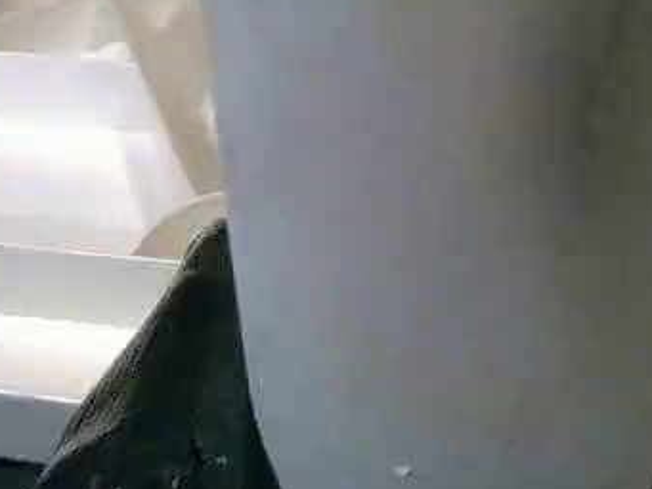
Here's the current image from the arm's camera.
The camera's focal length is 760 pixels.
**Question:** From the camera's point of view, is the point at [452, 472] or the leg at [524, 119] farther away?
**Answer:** the point at [452, 472]

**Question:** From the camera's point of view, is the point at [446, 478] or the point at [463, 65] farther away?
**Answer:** the point at [446, 478]

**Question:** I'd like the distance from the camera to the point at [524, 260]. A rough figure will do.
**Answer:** 2 inches

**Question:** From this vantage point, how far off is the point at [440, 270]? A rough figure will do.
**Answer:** 2 inches

